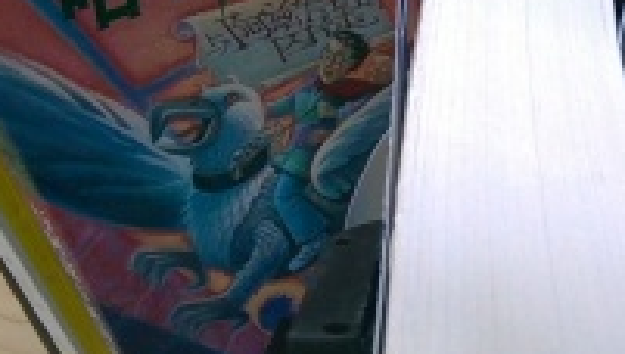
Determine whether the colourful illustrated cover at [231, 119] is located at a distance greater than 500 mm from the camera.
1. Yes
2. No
2
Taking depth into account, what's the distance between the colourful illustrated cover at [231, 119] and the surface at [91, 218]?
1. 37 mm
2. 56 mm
2
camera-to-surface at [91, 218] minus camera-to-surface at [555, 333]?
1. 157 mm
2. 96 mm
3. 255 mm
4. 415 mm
1
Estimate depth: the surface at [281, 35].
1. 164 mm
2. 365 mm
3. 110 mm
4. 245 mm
4
